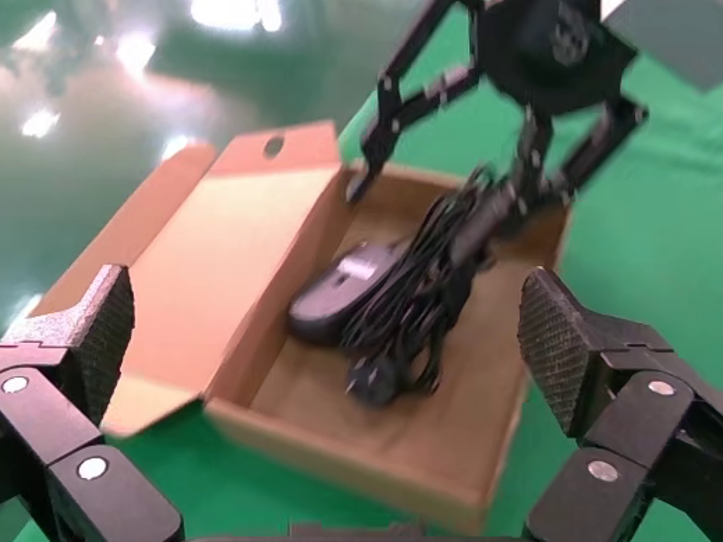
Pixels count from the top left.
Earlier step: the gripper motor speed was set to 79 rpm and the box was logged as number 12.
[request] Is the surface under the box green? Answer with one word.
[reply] Yes
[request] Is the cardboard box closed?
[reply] No, the cardboard box is open.
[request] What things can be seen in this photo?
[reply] There is a cardboard box, a computer mouse, a bundle of black cable, black gripper parts, a green surface and a shiny floor.
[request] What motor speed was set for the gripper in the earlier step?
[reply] The gripper motor speed was set to 79 rpm.
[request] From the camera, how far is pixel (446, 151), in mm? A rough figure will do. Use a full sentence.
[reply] From where the picture was taken, pixel (446, 151) is about 567 mm away.
